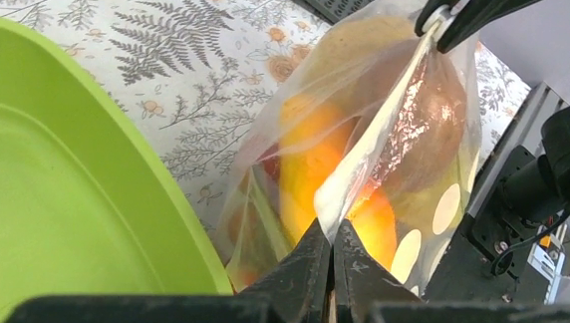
Operator: depth from camera for point 184,106
Answer in mm.
Robot: 399
Operator: How far off is point 38,188 from whoever took this picture (mm)?
Robot: 314
Operator: Please compute the straight-line distance between point 111,27 and point 233,168. Answer in mm.
Robot: 234
Operator: How far back is point 233,168 relative to point 371,261, as seen by the camera (mm)?
Robot: 174
Operator: Which is further off, point 111,27 or point 293,235?
Robot: point 111,27
Operator: So how far is point 293,235 from point 184,106 (mm)?
Robot: 247
Operator: Estimate depth: point 436,119. Answer in mm.
Robot: 196
Operator: How far is point 371,261 away from point 436,119 (mm)?
Robot: 119
